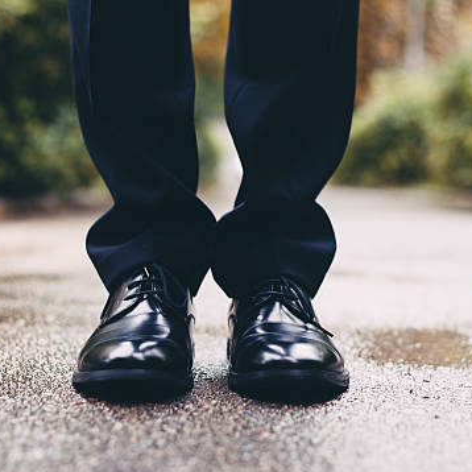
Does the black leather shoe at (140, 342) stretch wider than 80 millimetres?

Yes.

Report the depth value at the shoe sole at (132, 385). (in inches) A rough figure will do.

41 inches.

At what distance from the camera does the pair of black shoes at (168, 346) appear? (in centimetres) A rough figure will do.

107 centimetres.

